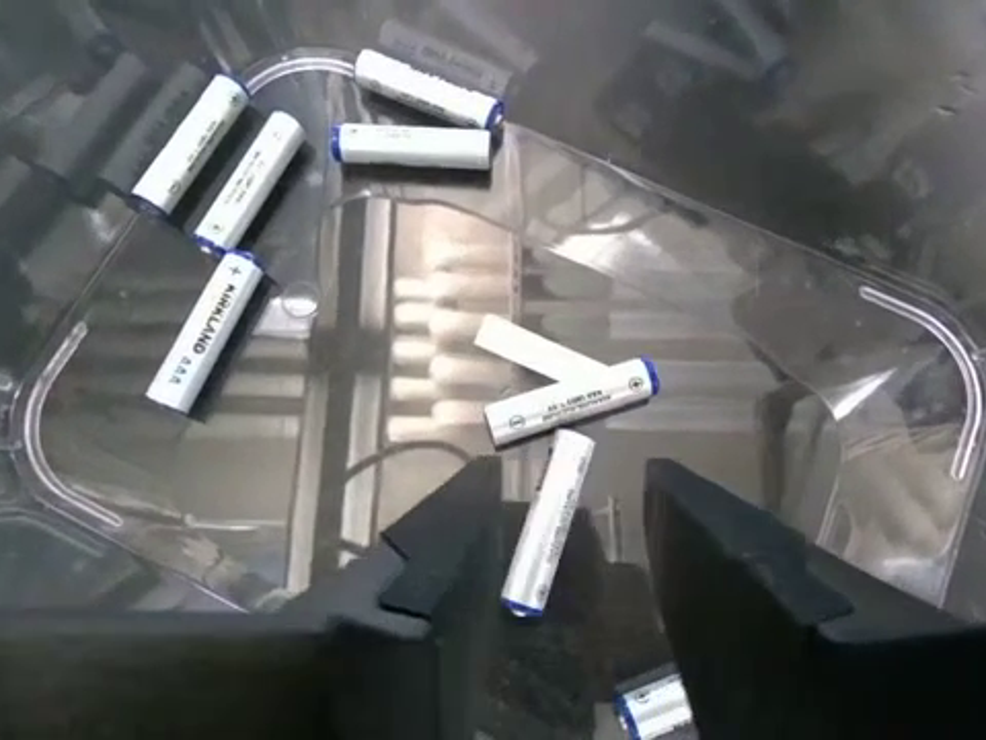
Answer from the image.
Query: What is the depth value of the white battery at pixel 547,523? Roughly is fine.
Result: Roughly 6 in.
